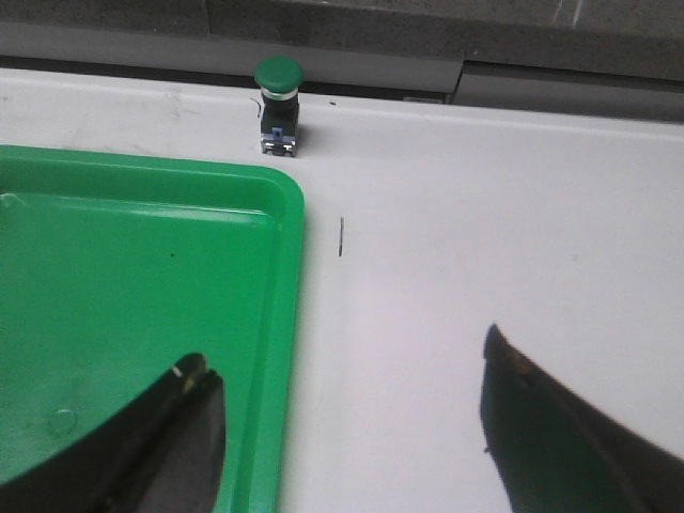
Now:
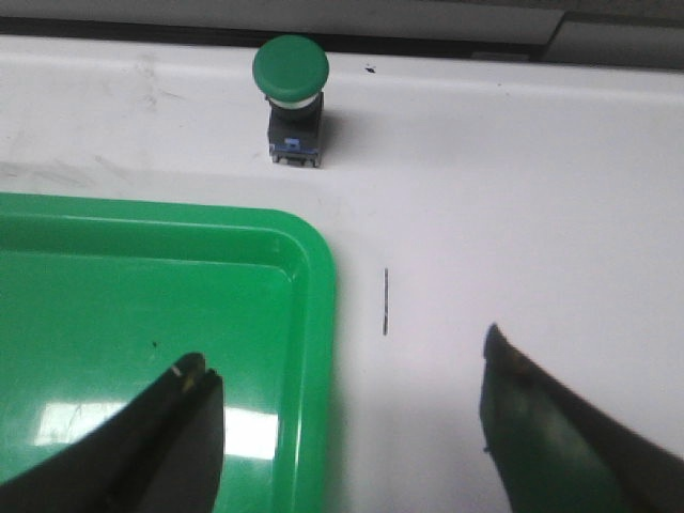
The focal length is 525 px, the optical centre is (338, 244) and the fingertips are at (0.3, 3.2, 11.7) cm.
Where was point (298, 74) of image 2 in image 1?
[283, 73]
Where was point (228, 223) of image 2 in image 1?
[229, 173]
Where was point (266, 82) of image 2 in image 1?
[261, 77]
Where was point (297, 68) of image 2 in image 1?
[282, 69]
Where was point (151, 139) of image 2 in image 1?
[175, 136]
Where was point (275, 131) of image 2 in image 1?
[265, 122]
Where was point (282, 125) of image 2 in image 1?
[271, 117]
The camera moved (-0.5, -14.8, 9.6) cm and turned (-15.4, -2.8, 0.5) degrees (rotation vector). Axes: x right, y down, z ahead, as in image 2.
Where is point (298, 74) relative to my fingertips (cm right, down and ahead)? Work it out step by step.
Same point in image 1: (283, 73)
Lens distortion: small
Without the rotation = (283, 73) rotated by (15.4, 2.8, -0.5) degrees = (301, -101)
Disparity in y = -101 - 74 = -175 px
Pixels from centre = -101 - 244 = -345 px
Depth = (focal length * move down - pixels from centre * move ahead) / disparity = (525 * (-14.8) - (-345) * 9.6) / (-175) = (-7770 - (-3312)) / (-175) = -4458 / (-175) = 25.5 cm
Right of the camera = (x - centre x) * depth / focal length = (298 - 338) * 25.5 / 525 = -1.9 cm
Down from the camera = (y - centre y) * depth / focal length = (74 - 244) * 25.5 / 525 = -8.3 cm
Offset = (right, down, depth) - fingertips = (-1.9, -8.3, 25.5) - (0.3, 3.2, 11.7) = (-2.2, -11.5, 13.8) cm
Would closing now pinch that exact spot? no
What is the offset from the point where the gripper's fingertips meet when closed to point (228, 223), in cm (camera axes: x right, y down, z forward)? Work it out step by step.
Same point in image 1: (229, 173)
Lens distortion: small
Without the rotation = (229, 173) rotated by (15.4, 2.8, -0.5) degrees = (247, 22)
Disparity in y = 22 - 223 = -201 px
Pixels from centre = 22 - 244 = -222 px
Depth = (focal length * move down - pixels from centre * move ahead) / disparity = (525 * (-14.8) - (-222) * 9.6) / (-201) = (-7770 - (-2131.2)) / (-201) = -5638.8 / (-201) = 28.1 cm
Right of the camera = (x - centre x) * depth / focal length = (228 - 338) * 28.1 / 525 = -5.9 cm
Down from the camera = (y - centre y) * depth / focal length = (223 - 244) * 28.1 / 525 = -1.1 cm
Offset = (right, down, depth) - fingertips = (-5.9, -1.1, 28.1) - (0.3, 3.2, 11.7) = (-6.2, -4.3, 16.4) cm
Would closing now pinch that exact spot? no
